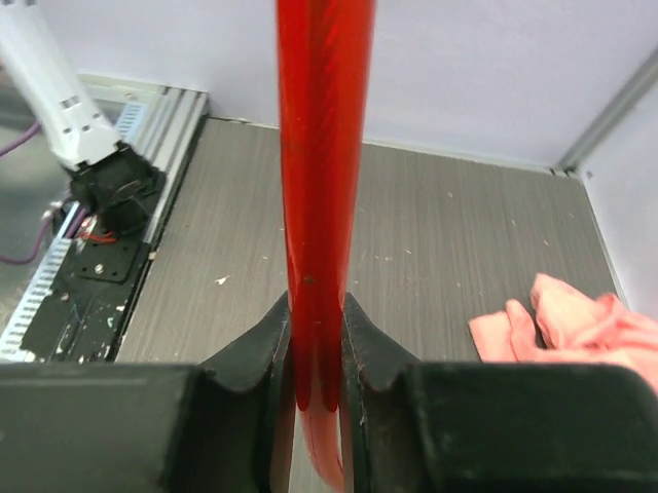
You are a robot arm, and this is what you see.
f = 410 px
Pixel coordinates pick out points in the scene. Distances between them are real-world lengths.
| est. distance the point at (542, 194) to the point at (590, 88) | 18.8 cm. |
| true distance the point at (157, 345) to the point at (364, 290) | 28.3 cm. |
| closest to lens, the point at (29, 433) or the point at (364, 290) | The point at (29, 433). |
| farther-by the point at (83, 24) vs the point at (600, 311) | 14.8 cm. |
